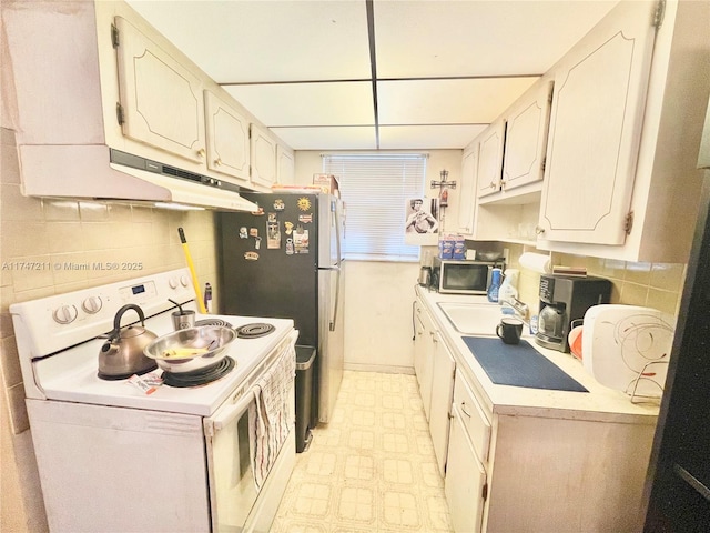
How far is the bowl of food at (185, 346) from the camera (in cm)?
111.5
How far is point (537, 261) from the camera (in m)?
1.601
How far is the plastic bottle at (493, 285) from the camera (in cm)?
229.5
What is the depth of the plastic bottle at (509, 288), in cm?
213.1
